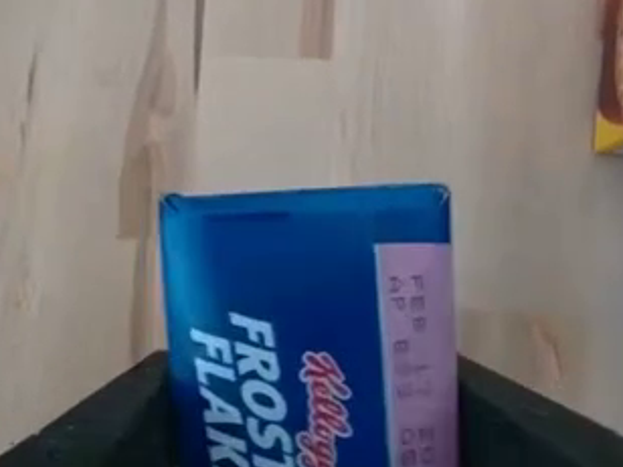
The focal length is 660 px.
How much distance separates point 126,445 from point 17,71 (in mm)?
179

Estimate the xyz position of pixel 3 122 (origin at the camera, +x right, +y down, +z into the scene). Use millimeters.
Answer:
(-102, -37, 210)

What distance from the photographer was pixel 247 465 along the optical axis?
3.40 inches

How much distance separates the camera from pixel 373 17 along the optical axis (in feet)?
0.74

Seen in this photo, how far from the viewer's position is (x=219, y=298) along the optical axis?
0.286 ft

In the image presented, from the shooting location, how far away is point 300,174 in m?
0.22

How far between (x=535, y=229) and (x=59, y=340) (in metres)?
0.16

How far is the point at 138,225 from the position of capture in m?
0.21

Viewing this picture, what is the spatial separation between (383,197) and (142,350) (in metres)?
0.14

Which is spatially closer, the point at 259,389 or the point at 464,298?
the point at 259,389

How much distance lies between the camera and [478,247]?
0.22 meters

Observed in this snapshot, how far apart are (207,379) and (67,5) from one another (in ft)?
0.57

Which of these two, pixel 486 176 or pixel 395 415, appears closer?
pixel 395 415

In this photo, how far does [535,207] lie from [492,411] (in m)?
0.15

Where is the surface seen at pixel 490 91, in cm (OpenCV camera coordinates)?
(5.8, -4.6, 22.5)

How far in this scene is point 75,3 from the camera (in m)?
0.22

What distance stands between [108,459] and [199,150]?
6.20 inches

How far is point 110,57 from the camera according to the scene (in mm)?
215

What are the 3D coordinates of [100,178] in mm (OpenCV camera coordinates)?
(-70, -18, 210)

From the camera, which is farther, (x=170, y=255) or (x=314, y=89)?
(x=314, y=89)

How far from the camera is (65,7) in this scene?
0.22 m
